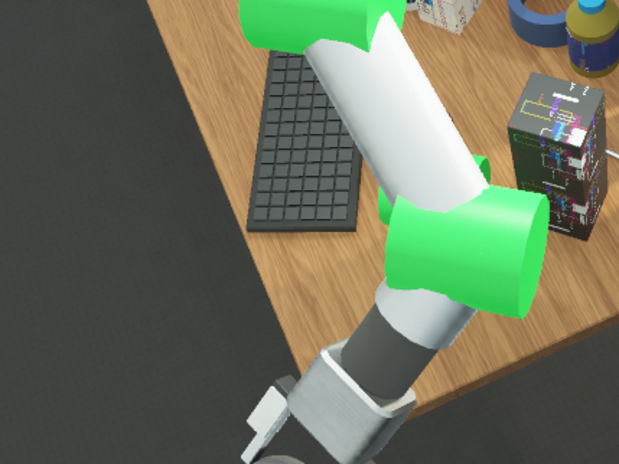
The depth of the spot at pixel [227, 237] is 2.4 metres.
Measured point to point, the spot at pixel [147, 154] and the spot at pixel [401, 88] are 1.8 metres apart.
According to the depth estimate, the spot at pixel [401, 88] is 0.8 metres from the camera.
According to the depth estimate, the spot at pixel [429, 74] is 1.5 metres from the camera.
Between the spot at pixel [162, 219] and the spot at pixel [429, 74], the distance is 1.1 metres.
